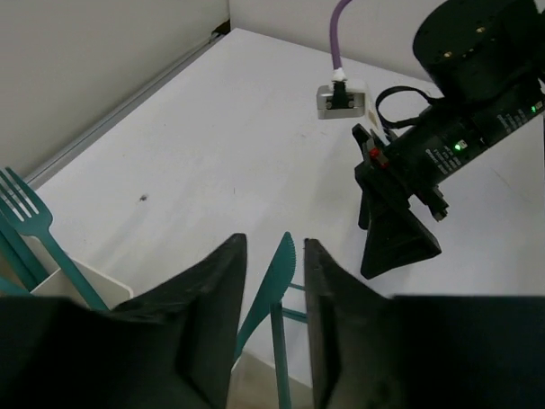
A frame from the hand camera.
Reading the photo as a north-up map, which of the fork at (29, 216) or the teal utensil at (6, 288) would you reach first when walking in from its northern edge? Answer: The fork
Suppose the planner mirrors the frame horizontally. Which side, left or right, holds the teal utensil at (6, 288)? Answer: Right
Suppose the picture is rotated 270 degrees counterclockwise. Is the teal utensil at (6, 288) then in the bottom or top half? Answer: Top
